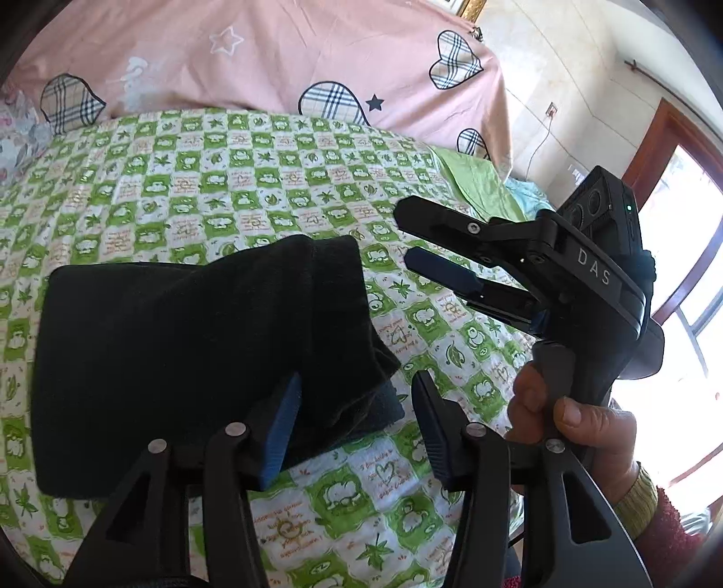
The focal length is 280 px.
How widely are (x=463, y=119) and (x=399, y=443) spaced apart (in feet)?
2.772

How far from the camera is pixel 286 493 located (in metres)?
0.140

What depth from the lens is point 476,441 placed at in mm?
68

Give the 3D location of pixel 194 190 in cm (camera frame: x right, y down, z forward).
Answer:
(-20.4, -14.1, 28.7)

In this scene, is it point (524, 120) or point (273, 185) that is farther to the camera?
point (524, 120)

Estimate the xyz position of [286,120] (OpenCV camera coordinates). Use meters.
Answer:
(-0.132, -0.348, 0.434)

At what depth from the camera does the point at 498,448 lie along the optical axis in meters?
0.064

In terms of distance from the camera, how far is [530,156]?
1155mm

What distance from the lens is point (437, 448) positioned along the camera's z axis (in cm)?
7.7

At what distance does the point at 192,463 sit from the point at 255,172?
38.9 centimetres

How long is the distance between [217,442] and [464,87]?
2.919ft

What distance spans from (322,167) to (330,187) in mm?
58

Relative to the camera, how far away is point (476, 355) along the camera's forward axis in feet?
0.900

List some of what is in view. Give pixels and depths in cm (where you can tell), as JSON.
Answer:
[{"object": "pink quilt", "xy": [271, 58]}, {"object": "green checked bedsheet", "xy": [226, 189], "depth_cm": 31.2}, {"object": "black pants", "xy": [189, 344]}]

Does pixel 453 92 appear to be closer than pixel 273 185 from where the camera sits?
No

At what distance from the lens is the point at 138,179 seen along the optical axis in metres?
0.253

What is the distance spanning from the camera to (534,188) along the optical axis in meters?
1.282

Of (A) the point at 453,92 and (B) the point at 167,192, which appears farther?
(A) the point at 453,92
